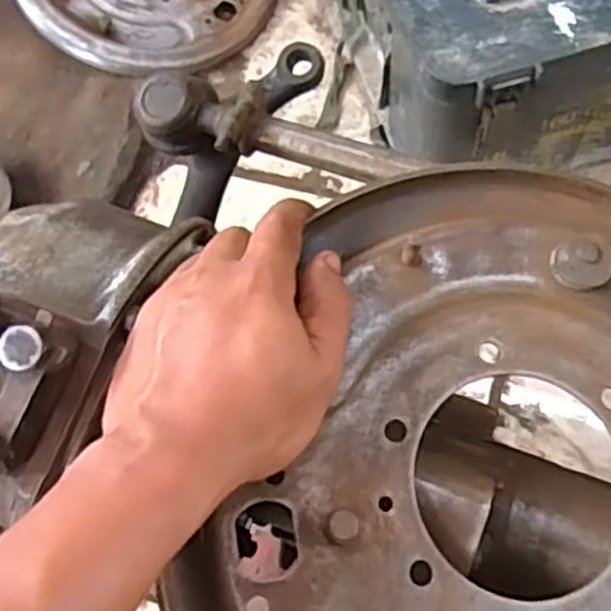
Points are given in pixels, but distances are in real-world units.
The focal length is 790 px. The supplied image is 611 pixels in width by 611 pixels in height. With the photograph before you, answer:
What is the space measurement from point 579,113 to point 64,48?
53.2 centimetres

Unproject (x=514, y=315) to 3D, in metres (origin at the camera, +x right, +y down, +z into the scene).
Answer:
(0.097, 0.004, 0.365)

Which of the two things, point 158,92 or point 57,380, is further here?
point 158,92

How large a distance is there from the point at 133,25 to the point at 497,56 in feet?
1.416

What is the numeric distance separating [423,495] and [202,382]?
0.108 m

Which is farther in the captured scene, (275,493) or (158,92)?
(158,92)

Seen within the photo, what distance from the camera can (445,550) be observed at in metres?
0.345

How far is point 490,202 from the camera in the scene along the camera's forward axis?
40.0cm

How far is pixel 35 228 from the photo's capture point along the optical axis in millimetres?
392

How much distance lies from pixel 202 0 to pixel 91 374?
2.091 ft

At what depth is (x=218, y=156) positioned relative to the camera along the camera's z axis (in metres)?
0.492

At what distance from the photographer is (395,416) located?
1.160 feet

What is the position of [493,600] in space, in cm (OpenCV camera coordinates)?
(7.6, 11.7, 33.1)

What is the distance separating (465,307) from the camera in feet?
1.204

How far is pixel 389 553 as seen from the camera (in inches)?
13.25

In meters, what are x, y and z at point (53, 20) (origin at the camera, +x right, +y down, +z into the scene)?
(-0.260, -0.298, 0.805)

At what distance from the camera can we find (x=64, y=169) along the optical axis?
2.655 ft

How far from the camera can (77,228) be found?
1.308 ft

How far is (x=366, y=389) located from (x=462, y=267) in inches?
2.92

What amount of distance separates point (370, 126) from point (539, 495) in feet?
1.761
